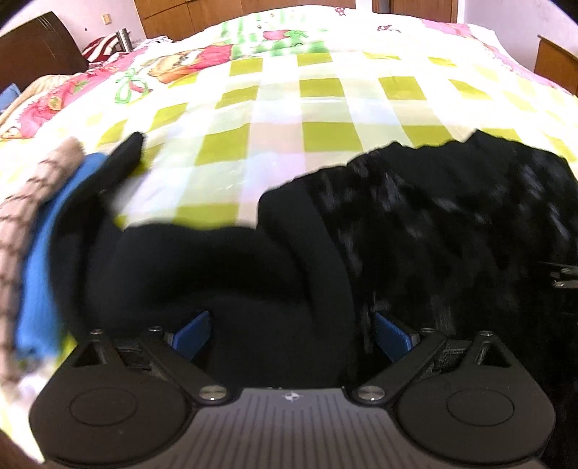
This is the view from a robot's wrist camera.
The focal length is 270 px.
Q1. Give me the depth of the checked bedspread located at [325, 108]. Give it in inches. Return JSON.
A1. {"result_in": 10.9}

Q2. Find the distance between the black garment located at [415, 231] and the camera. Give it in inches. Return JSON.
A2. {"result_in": 7.0}

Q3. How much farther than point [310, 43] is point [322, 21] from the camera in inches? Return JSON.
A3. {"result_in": 9.0}

